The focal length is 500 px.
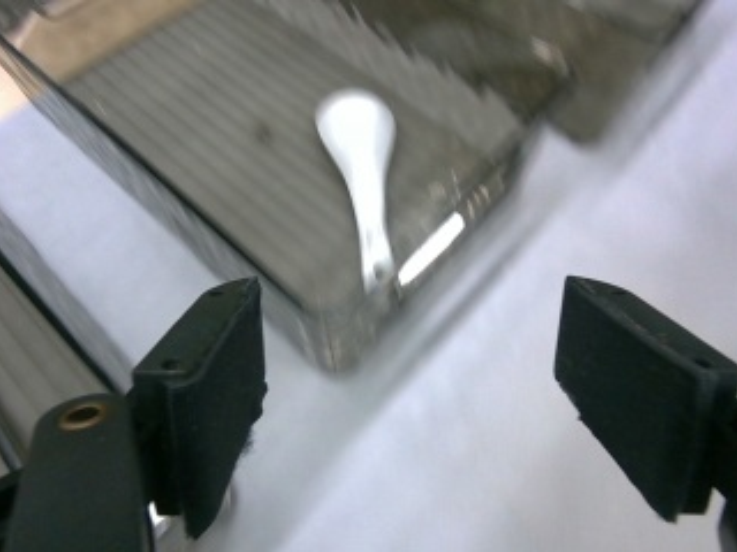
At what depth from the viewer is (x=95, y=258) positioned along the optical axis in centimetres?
24.9

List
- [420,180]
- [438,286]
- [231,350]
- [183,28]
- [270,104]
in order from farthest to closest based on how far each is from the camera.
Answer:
[183,28]
[270,104]
[420,180]
[438,286]
[231,350]

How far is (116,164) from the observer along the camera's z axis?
23.0cm

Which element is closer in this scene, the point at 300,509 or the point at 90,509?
the point at 90,509

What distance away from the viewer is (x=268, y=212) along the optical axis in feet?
0.852

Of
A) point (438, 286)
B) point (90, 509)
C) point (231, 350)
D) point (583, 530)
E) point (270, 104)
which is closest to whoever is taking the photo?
point (90, 509)

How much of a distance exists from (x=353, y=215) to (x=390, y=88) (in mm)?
91

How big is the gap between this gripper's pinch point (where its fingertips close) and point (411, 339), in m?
0.121

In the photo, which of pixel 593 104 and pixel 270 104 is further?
pixel 270 104

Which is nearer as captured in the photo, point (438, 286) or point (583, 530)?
point (583, 530)

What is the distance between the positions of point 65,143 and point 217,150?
8.7 cm

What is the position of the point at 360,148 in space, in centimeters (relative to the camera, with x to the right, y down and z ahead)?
(-0.4, -6.6, 25.9)

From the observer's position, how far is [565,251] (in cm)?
25.4

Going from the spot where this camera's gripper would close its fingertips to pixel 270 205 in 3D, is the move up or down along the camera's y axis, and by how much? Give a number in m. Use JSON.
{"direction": "up", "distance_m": 0.044}

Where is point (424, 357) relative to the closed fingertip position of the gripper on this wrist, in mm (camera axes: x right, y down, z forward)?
(15, 30, 115)

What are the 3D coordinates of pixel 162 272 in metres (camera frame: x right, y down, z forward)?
(-0.101, -0.002, 0.246)

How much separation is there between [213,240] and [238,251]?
29 millimetres

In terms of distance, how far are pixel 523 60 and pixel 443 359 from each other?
0.450ft

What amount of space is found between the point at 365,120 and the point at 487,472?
0.180 metres

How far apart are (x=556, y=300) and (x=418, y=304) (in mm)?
68

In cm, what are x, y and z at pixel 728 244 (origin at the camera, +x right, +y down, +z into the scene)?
(18.8, -1.6, 25.7)

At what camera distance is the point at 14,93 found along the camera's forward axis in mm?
297

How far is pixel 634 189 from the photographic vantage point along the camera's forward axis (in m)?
0.271

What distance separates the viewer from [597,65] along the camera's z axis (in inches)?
9.50

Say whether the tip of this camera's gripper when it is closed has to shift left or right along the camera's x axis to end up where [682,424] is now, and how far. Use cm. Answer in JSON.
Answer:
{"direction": "right", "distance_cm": 3.3}

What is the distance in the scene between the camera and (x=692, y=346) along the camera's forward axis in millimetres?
71

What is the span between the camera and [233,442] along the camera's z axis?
3.22 inches
